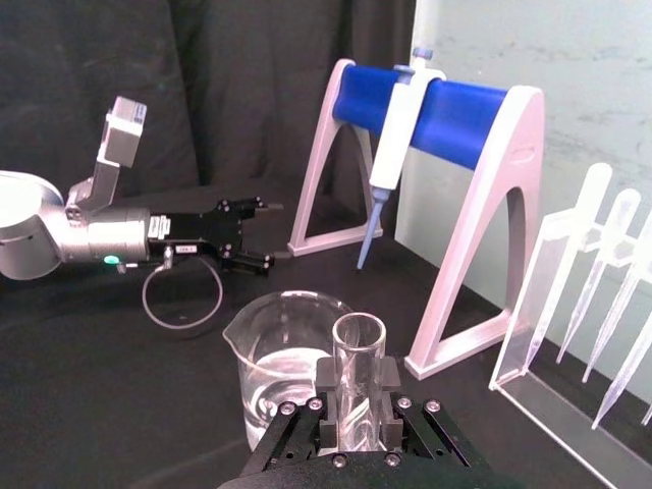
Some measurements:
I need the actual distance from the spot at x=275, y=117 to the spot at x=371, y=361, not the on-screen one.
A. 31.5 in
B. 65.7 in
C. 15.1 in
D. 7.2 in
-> A
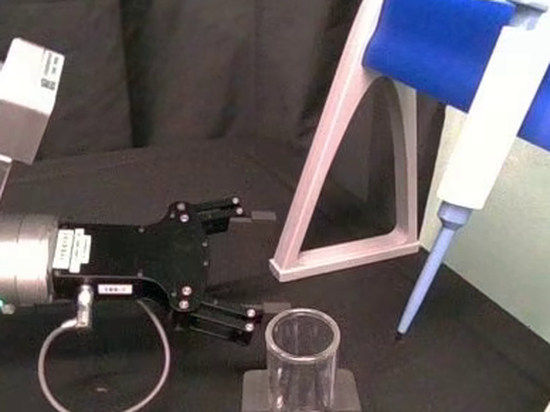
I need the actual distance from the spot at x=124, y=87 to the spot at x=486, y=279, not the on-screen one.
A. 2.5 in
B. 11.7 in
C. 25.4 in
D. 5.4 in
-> C
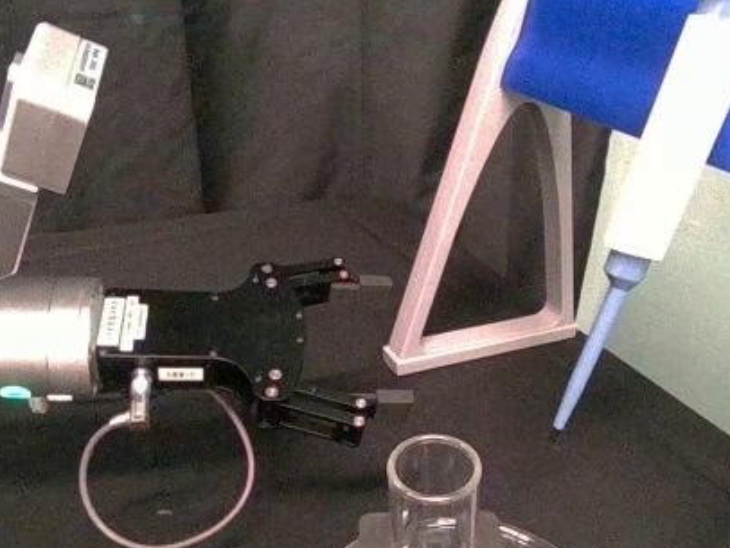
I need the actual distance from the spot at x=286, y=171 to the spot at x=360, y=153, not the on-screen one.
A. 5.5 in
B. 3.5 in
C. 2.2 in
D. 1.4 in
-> B
